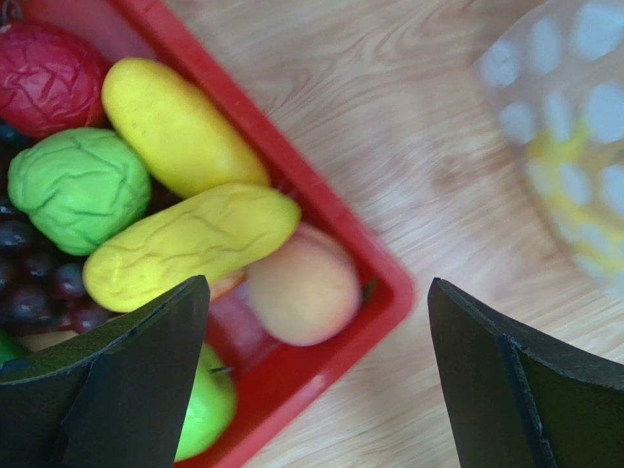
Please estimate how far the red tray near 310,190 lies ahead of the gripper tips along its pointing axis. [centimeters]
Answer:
Approximately 9.0cm.
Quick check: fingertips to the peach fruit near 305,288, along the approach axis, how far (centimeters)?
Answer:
About 5.5cm along the axis.
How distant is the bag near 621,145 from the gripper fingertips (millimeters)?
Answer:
172mm away.
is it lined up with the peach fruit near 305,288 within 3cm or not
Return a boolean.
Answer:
false
